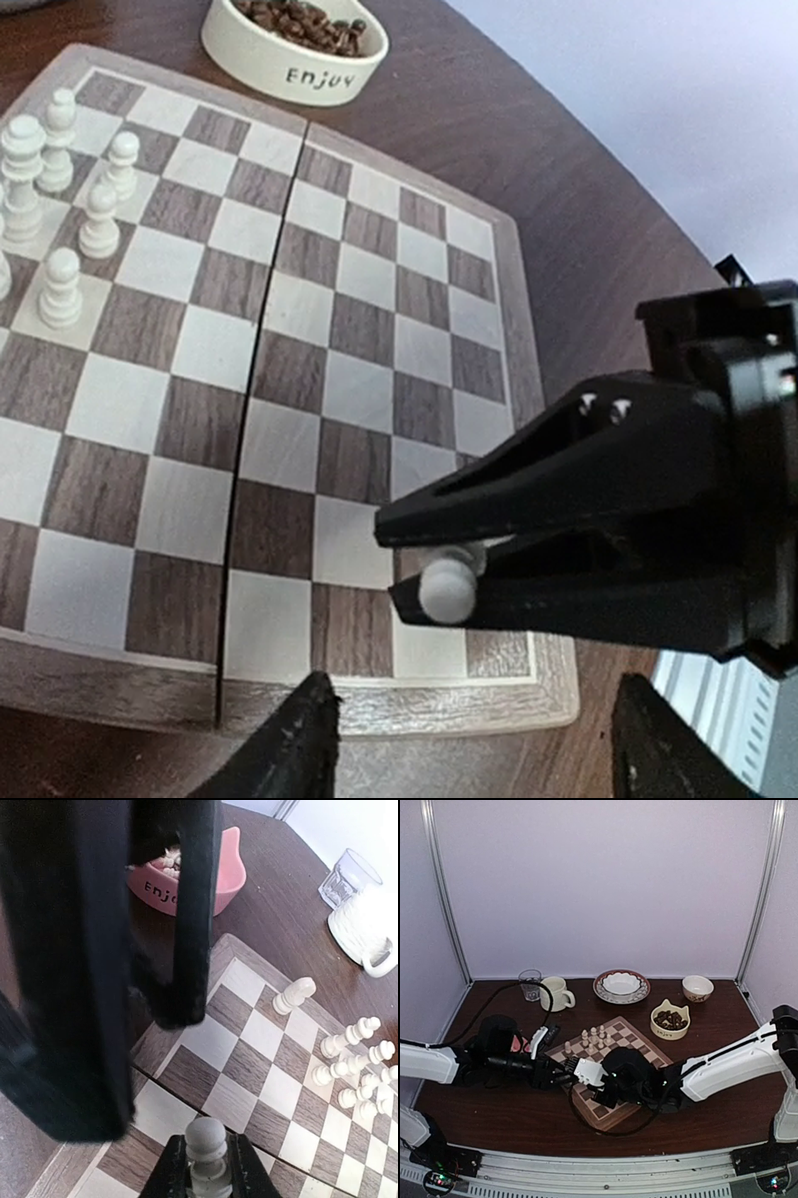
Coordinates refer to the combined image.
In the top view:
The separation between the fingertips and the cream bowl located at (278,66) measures 0.346 m.
